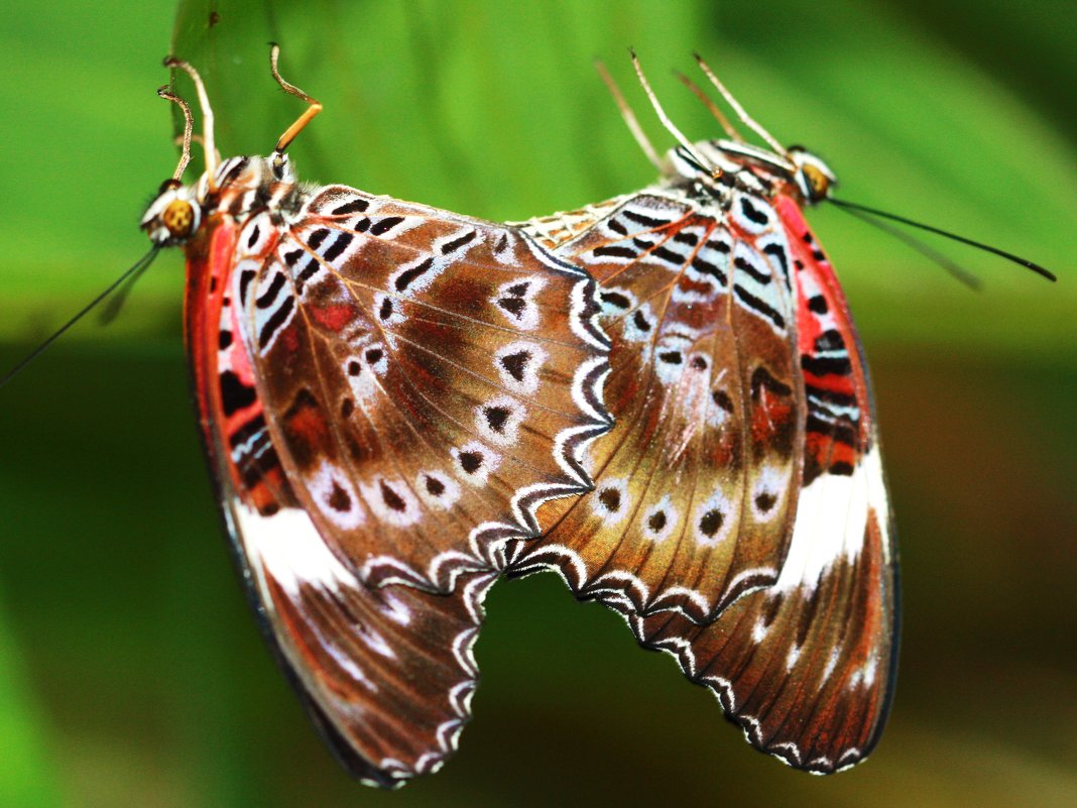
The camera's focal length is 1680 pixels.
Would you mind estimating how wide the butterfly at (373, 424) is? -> 2.6 centimeters.
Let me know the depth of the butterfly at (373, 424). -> 11.1 centimeters.
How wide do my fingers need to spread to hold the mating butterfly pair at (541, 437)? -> 5.0 centimeters.
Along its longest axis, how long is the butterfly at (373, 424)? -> 4.8 centimeters.
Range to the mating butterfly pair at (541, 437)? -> 11.1 centimeters.
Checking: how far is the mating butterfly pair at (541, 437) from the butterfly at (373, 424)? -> 1.1 centimeters.
